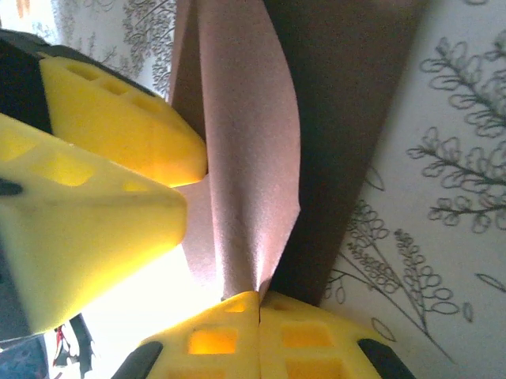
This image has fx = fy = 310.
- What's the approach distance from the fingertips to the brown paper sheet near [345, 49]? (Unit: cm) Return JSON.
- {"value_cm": 0.8}
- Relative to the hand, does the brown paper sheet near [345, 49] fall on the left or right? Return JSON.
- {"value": "right"}
